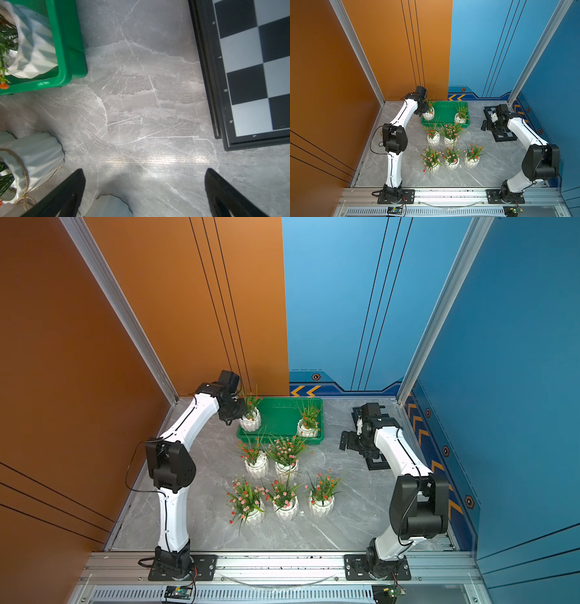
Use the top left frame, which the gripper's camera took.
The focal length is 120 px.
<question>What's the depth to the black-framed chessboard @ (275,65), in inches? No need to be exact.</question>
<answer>5</answer>
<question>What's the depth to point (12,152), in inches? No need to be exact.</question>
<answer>8</answer>
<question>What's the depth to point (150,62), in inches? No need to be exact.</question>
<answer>8</answer>
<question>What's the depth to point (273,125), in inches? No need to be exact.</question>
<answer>5</answer>
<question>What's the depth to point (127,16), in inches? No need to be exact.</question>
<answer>7</answer>
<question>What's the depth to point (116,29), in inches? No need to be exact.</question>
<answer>8</answer>
